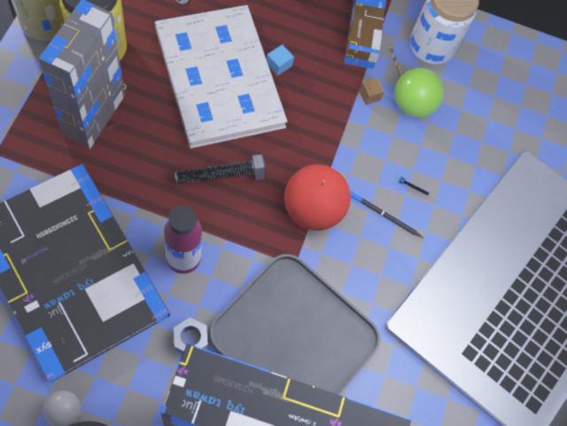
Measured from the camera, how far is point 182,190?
0.97m

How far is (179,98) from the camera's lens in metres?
1.01

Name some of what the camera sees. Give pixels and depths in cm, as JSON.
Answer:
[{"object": "bolt", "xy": [224, 171], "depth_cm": 96.7}, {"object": "book", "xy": [220, 75], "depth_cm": 102.7}, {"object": "block", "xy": [280, 59], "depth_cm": 103.8}]

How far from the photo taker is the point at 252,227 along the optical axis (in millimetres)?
964

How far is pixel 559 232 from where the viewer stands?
3.275ft

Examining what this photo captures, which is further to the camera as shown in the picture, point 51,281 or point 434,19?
point 434,19

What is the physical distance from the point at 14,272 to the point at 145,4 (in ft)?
1.41

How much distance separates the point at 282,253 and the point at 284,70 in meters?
0.27

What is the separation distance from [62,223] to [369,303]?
1.289ft

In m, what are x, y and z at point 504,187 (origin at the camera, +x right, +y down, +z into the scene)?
(0.298, -0.034, 1.016)

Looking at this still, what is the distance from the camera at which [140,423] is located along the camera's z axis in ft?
2.81

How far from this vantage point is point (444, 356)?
0.92 m

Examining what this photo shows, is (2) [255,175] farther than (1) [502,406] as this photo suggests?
Yes

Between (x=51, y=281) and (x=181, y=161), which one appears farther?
(x=181, y=161)

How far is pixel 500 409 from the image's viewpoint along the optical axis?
89.8 centimetres

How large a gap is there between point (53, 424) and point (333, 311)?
0.35 meters

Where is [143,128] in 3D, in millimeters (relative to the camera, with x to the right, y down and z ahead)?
(-186, -113, 1002)

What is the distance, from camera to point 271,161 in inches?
39.52
